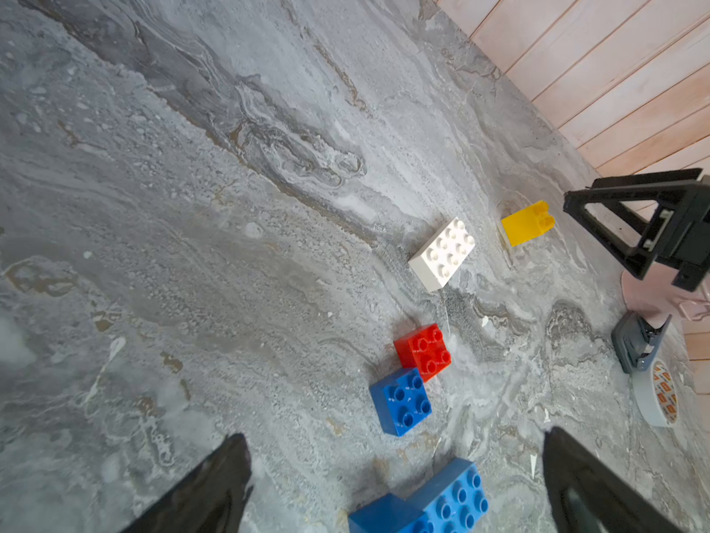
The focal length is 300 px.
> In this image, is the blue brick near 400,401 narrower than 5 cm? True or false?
True.
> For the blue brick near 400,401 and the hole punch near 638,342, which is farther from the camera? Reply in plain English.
Probably the hole punch.
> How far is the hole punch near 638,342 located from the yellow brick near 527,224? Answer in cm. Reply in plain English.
About 27.6 cm apart.
